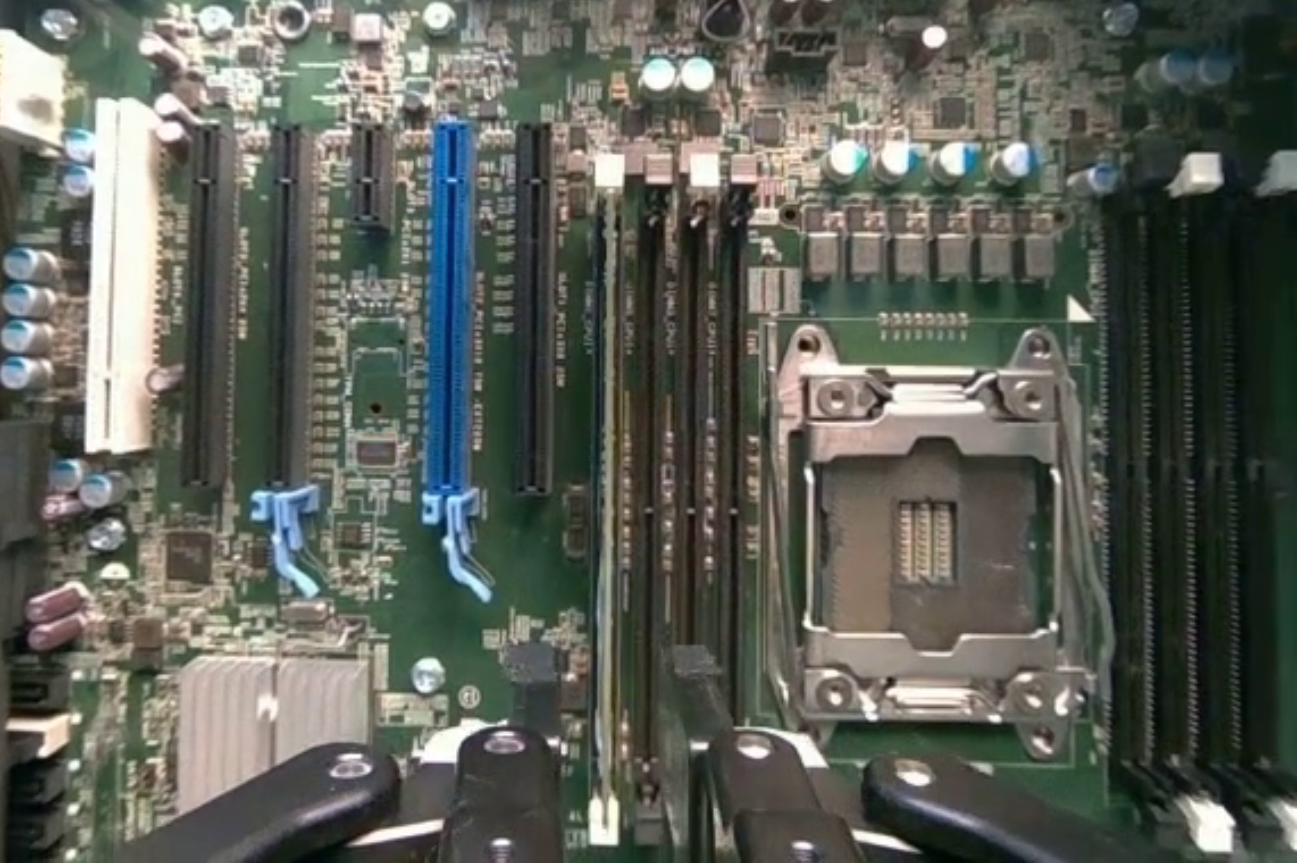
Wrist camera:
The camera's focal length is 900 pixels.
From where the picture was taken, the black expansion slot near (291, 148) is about 221 millimetres away.
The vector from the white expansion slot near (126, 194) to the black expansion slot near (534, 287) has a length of 103 millimetres.
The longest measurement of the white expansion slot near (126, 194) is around 86 millimetres.
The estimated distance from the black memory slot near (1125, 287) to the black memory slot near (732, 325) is 97 millimetres.
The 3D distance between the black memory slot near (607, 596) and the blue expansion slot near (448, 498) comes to 45 millimetres.
